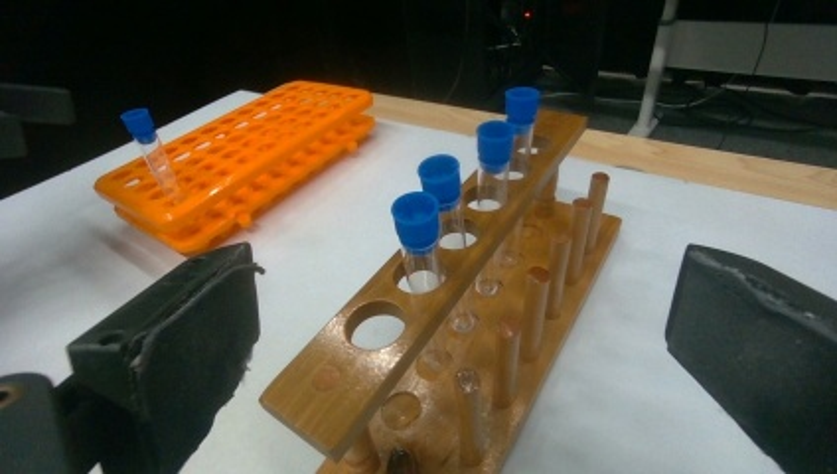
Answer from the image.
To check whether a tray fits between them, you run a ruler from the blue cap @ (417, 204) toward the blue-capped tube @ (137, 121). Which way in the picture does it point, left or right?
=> left
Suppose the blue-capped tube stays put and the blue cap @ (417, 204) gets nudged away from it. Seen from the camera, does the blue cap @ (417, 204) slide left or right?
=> right
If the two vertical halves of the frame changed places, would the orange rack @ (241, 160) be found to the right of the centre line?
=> yes
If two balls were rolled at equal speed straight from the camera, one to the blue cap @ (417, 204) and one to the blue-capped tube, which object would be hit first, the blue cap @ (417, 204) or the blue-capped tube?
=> the blue cap
